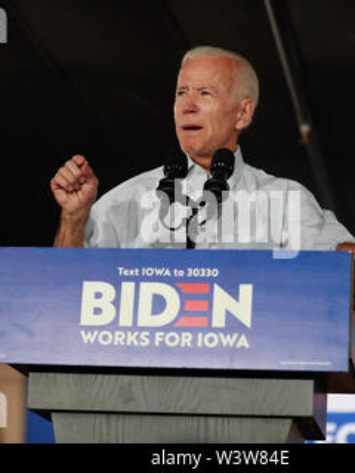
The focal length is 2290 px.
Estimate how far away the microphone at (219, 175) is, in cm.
465.2
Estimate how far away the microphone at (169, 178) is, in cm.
483.6
